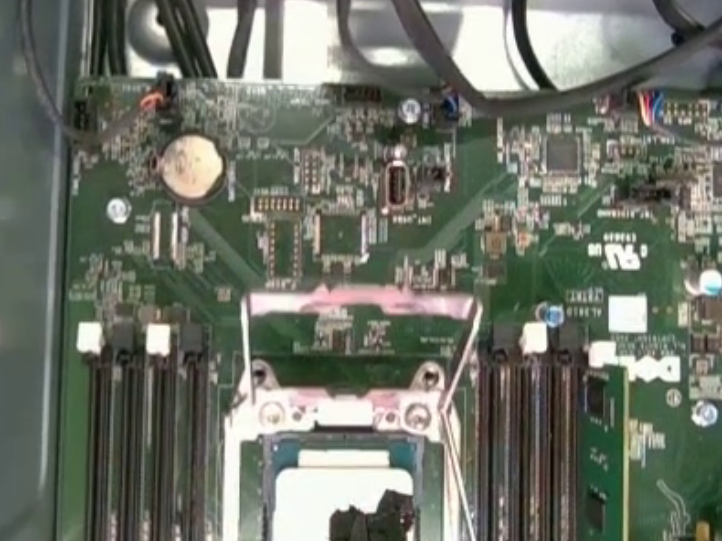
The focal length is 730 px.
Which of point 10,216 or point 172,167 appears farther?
point 172,167

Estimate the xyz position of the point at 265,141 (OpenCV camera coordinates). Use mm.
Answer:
(-32, -43, 238)

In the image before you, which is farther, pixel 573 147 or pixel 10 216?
pixel 573 147

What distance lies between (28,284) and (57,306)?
0.022 meters

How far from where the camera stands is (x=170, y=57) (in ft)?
0.819

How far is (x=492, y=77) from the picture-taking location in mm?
259

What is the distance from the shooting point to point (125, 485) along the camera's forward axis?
0.228m

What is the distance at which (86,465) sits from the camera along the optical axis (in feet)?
0.745

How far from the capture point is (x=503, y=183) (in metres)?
0.245

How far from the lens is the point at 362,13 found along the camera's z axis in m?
0.255

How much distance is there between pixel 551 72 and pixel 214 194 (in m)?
0.127

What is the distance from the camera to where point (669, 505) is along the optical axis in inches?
9.77

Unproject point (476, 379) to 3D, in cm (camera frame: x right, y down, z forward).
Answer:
(3.7, 3.5, 24.1)

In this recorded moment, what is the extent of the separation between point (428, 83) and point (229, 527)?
0.160 m

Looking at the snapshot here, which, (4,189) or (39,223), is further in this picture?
(39,223)

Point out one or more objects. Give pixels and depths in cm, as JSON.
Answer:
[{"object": "cpu", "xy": [300, 503], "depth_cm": 22.8}]

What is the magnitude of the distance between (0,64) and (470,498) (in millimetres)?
190

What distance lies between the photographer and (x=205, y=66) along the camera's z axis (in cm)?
24.7
